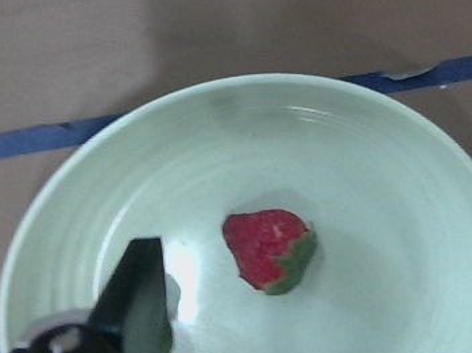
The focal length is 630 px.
### Straight-line distance, gripper fingertips to the plate at <391, 332>? I need it in centimetres.
13.5 centimetres

### Straight-line distance, gripper fingertips to the strawberry at <271, 244>? I need it in centimetres.
7.3 centimetres

